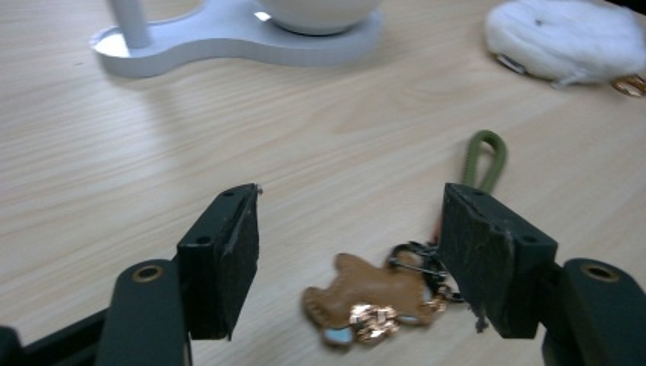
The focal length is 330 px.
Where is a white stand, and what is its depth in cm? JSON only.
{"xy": [227, 29], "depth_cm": 26.6}
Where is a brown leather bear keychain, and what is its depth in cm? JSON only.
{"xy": [378, 298], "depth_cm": 13.3}
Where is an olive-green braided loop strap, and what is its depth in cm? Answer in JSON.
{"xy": [485, 136], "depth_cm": 20.7}
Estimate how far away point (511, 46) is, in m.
0.285
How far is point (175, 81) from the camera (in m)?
0.235
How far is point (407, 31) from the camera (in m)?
0.335
